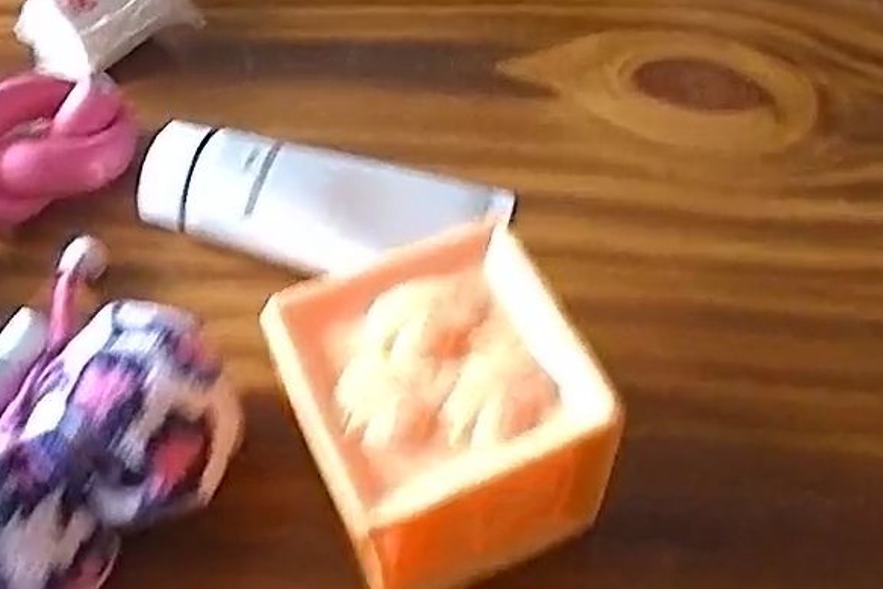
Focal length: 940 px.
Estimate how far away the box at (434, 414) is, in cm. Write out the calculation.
Physical size ≈ 5.5 cm
Endpoints: (316, 463), (588, 351)
Size in pixels = √((588 - 316)² + (463 - 351)²) = 294 px
Depth = focal length × physical size / size in pixels = 940 × 5.5 / 294 = 17.6 cm
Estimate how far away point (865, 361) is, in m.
0.229
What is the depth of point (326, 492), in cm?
22.0
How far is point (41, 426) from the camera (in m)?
0.189
